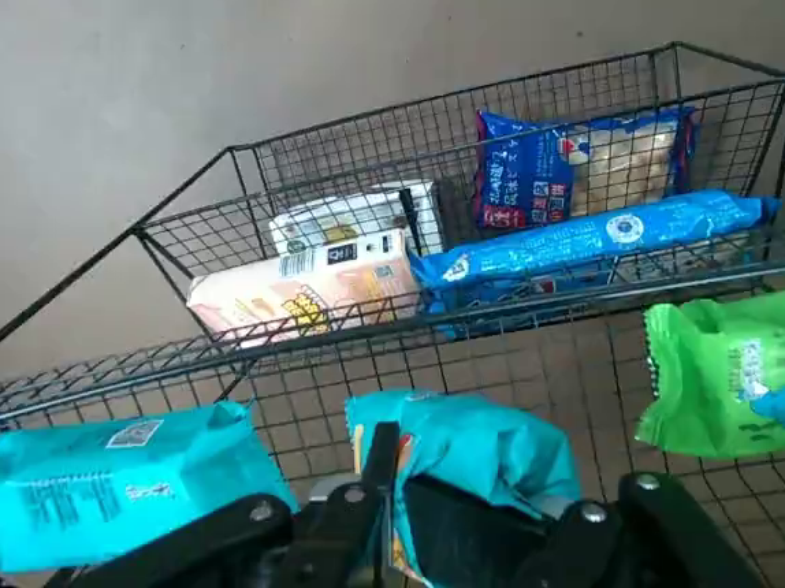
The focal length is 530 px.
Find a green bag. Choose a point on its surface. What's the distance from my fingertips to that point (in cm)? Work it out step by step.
Where the fingertips would meet: at (405, 447), depth ≈ 15.6 cm
Green bag: at (758, 375), depth ≈ 15.3 cm
Forward = object depth - fingertip depth = 15.3 - 15.6 = -0.3 cm
Right of the fingertips ≈ 10.3 cm
Down from the fingertips ≈ -2.2 cm
Total distance = sqrt(forward^2 + right^2 + down^2) = sqrt((-0.3)^2 + 10.3^2 + (-2.2)^2) = 10.5 cm
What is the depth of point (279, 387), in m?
0.613
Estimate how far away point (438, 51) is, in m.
0.506
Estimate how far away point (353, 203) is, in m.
0.488
